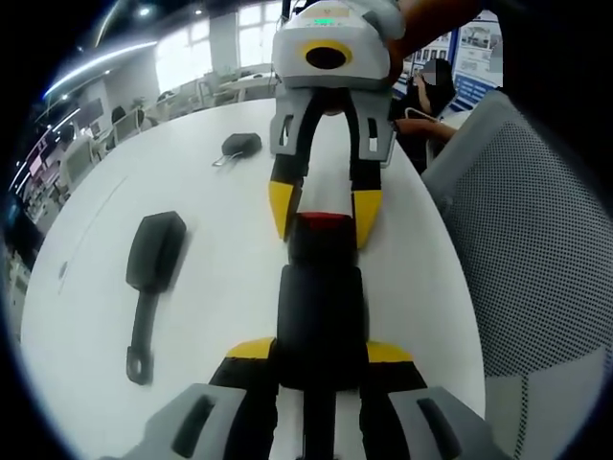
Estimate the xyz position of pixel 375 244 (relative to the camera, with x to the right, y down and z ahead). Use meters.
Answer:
(0.054, -0.002, 0.174)

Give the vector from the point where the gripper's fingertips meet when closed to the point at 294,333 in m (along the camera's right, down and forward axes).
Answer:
(-0.014, -0.013, -0.015)

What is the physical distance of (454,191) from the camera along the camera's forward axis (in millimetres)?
215

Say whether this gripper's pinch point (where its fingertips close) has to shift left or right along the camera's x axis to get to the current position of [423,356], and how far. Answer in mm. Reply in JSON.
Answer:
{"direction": "right", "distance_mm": 74}

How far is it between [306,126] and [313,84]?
1.46 inches

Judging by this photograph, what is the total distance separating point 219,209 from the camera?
0.654ft

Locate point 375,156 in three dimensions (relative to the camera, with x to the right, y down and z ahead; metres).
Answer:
(0.046, -0.068, 0.137)

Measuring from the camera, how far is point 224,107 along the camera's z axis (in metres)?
0.523

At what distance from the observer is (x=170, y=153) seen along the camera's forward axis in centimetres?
31.1

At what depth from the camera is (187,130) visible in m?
0.397

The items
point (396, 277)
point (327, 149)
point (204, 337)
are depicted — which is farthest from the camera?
point (327, 149)

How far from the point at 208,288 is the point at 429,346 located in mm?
176

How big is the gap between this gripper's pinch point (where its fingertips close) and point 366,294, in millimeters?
51

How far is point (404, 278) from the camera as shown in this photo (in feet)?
0.504

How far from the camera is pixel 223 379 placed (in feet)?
0.214

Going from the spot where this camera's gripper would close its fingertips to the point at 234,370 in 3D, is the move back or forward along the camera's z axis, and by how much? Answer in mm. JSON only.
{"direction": "back", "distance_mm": 42}

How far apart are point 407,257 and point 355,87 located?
0.150 metres

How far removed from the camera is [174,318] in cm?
12.6

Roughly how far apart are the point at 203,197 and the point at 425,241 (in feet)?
0.822

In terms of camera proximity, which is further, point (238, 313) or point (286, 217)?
point (286, 217)

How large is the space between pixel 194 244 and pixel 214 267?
0.038 meters

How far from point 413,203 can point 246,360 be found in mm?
221

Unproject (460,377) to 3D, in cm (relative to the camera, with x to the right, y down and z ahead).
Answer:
(11.0, 9.8, 10.0)

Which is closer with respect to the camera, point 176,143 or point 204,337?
point 204,337

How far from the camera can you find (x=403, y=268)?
0.522 feet

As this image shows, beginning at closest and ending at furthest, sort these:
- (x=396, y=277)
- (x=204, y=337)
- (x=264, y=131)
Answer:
(x=204, y=337) < (x=396, y=277) < (x=264, y=131)
